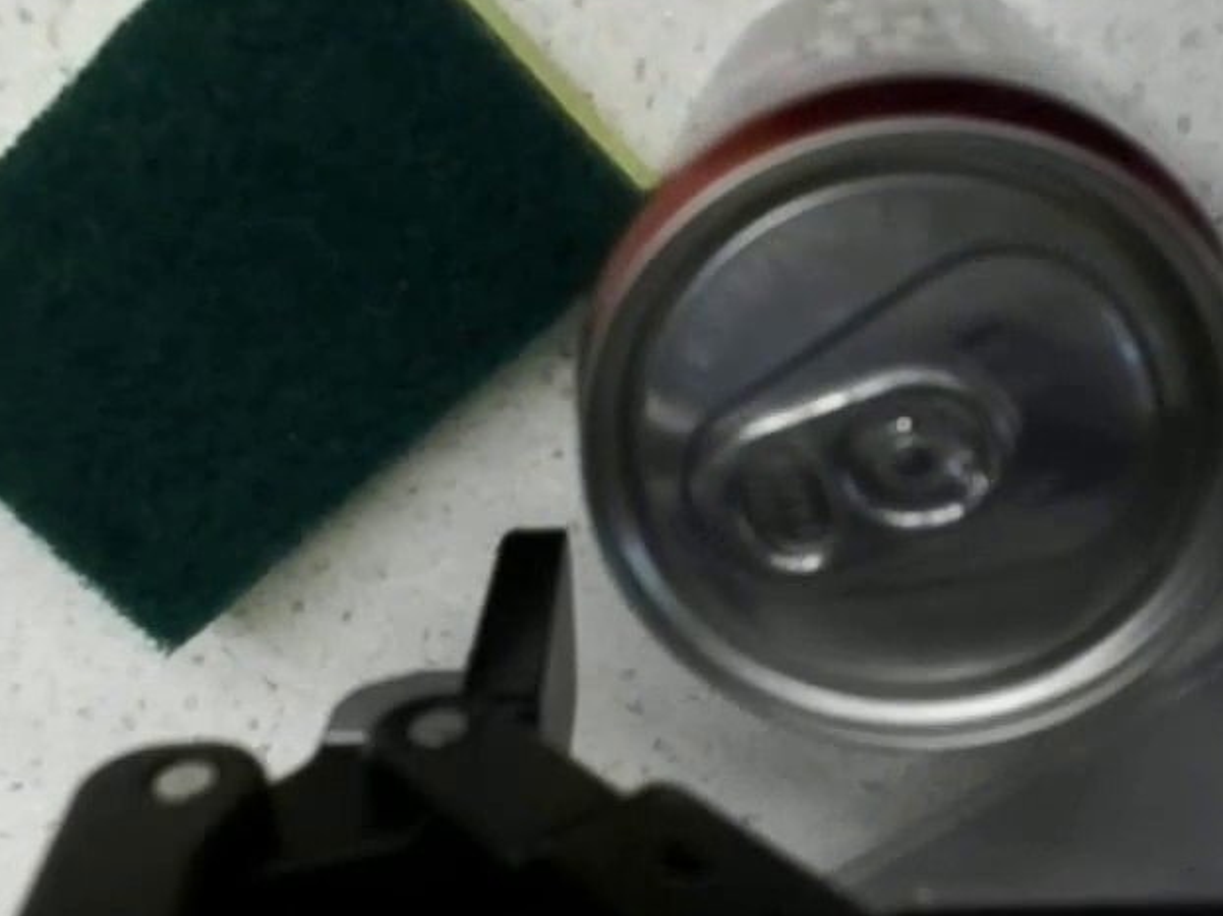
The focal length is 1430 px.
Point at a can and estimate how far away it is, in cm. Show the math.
Position in the image: (925, 380)
Endpoints: (676, 163), (1164, 651)
Size in the image = sqrt((1164 - 676)^2 + (651 - 163)^2) = 690 px
Real size ≈ 5.7 cm
Distance = focal length * real size / size in the image = 1430 * 5.7 / 690 = 11.8 cm
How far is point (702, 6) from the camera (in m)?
0.203
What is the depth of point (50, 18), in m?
0.213
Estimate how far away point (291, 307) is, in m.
0.207
